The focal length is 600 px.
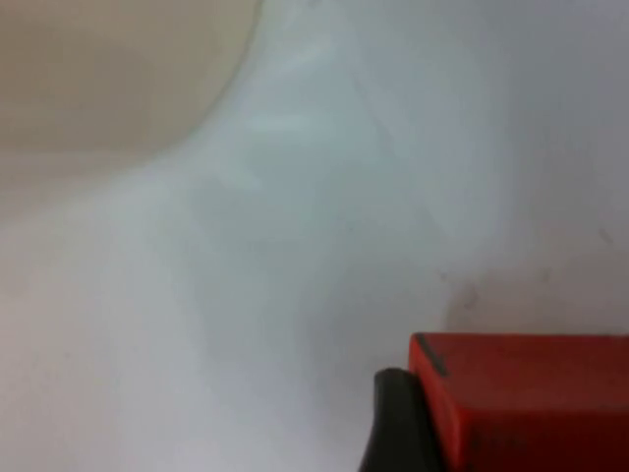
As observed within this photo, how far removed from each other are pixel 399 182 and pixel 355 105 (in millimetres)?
22

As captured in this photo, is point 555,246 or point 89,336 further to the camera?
point 89,336

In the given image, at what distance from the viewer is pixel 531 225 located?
14.1cm

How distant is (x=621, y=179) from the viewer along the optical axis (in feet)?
0.443

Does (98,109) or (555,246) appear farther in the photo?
(98,109)

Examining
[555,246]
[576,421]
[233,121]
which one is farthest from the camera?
[233,121]

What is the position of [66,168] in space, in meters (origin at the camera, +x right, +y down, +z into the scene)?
(-0.071, -0.024, 0.174)

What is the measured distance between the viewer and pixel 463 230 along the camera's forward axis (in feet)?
0.478

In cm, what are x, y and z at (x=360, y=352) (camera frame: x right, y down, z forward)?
(1.2, 2.6, 15.6)

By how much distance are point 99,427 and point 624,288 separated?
0.149 metres

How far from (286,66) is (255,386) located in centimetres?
8.6

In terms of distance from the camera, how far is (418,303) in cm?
15.1

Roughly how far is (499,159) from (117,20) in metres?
0.103

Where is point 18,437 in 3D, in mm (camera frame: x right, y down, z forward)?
(-94, 59, 192)

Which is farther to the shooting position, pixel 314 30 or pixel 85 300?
pixel 85 300

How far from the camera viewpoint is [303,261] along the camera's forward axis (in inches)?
6.23

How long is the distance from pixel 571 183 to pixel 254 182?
0.078 meters

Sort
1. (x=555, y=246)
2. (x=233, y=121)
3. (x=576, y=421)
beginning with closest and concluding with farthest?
(x=576, y=421) → (x=555, y=246) → (x=233, y=121)

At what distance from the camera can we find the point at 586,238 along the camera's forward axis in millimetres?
138

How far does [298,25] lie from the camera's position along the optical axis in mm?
152

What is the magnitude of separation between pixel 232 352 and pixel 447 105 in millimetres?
86

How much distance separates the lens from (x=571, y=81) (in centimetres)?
13.6

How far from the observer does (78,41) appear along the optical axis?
160 mm
